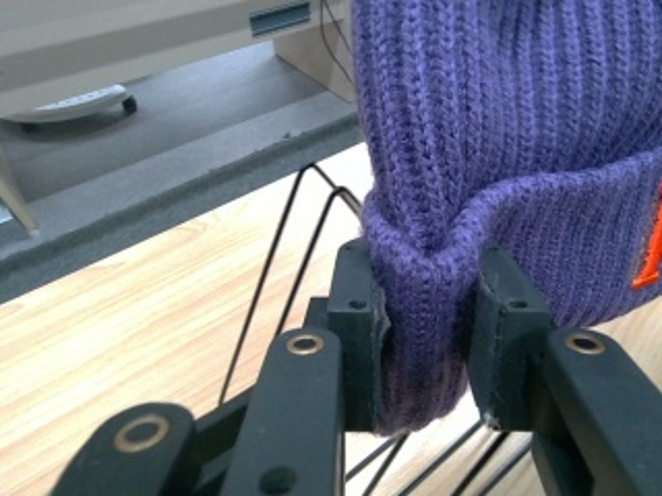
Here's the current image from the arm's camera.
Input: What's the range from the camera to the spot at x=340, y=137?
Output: Around 63.9 in.
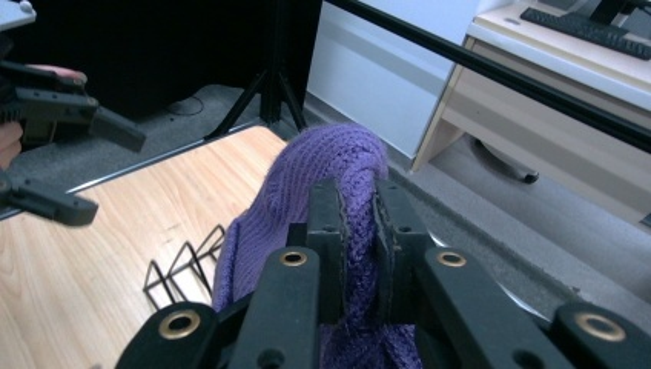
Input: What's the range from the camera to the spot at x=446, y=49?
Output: Around 38.3 in.
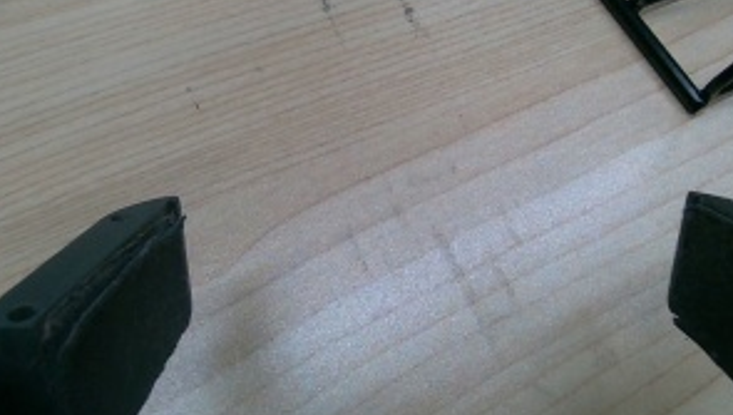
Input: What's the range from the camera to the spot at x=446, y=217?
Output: Around 5.1 in.
